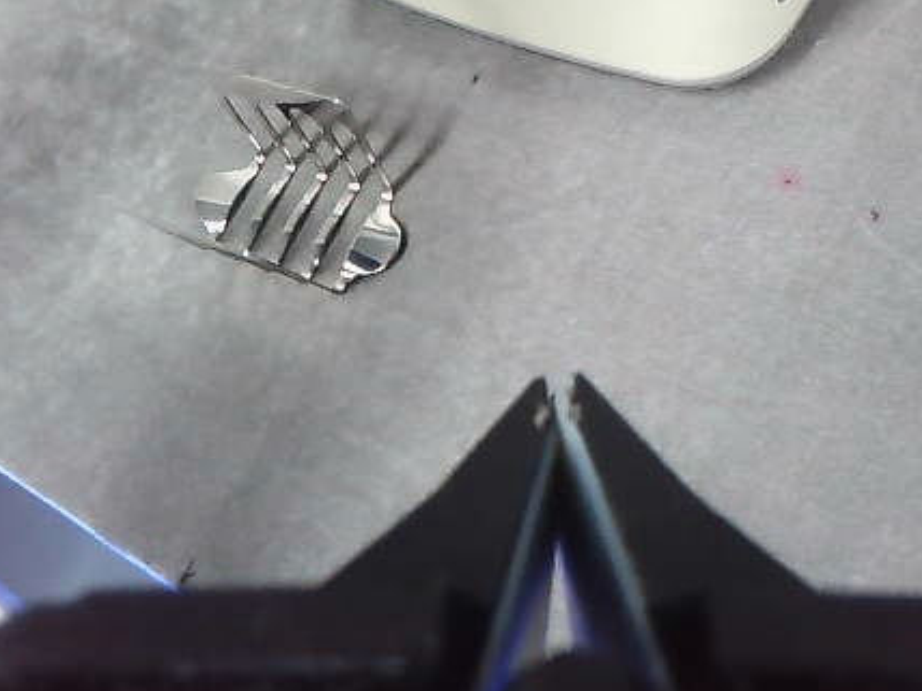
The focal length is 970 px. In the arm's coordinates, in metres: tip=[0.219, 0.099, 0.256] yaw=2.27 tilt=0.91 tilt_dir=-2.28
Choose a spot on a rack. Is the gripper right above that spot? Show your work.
Rack: at (302, 186)
Going straight down, the gripper lands at: (706, 658)
Gap right in the image ≈ -0.176 m
Gap up in the image ≈ 0.208 m
Image right, in the arm's axes = (cos(yaw), sin(yaw)) = (cos(2.27), sin(2.27)) = (-0.644, 0.765)
Image up, in the arm's axes = (-sin(yaw), cos(yaw)) = (-0.765, -0.644)
Move = gap right × image right + gap up × image up = -0.176 × (-0.644, 0.765) + 0.208 × (-0.765, -0.644) = (-0.046, -0.269) m
Target = tip + move = (0.219, 0.099) + (-0.046, -0.269) = (0.173, -0.170) m
Distance to move = √((-0.046)² + (-0.269)²) = 0.273 m
Lined up (within 0.02 m)? 0.273 ≥ 0.02, so no
